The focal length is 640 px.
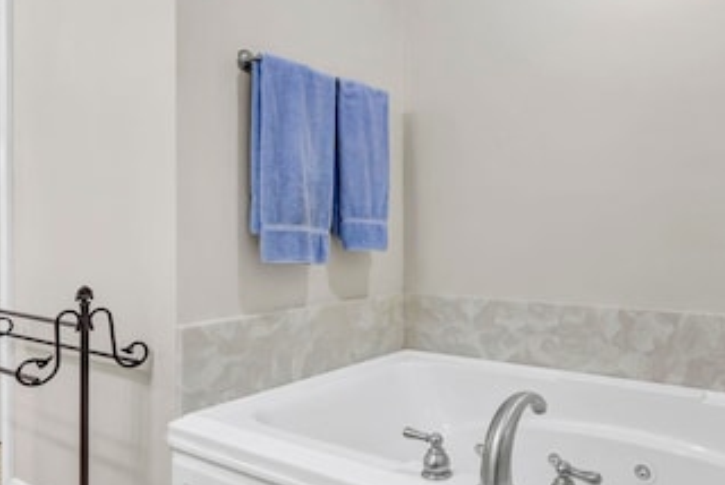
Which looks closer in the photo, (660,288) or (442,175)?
(660,288)

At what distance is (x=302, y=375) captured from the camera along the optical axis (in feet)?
7.20

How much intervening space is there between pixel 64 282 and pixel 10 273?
13.7 inches

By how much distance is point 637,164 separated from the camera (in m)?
2.03

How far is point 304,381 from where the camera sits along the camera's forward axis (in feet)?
7.01

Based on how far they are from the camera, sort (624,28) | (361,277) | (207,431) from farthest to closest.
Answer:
1. (361,277)
2. (624,28)
3. (207,431)

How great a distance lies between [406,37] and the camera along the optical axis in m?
2.64

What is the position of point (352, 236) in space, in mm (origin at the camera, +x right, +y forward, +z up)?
(-26, 2290, 23)

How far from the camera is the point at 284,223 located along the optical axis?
2.04m

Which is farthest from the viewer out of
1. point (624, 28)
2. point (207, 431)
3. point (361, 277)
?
point (361, 277)

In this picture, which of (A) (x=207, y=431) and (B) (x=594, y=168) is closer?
(A) (x=207, y=431)

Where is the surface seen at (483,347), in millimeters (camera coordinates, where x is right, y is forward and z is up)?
(477, 2427, -404)

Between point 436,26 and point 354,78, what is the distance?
0.42 m

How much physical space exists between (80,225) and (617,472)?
1849mm

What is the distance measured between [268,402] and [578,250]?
115 cm

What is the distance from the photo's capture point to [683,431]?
1.83 meters

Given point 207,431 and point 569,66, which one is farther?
point 569,66

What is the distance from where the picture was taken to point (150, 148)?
74.2 inches

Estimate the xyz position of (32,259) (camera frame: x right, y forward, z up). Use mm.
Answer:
(-1121, 2309, -55)

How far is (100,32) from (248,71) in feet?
1.54

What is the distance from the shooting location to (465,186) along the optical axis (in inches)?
97.5

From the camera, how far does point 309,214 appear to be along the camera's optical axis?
6.95ft

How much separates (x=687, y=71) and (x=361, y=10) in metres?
1.21
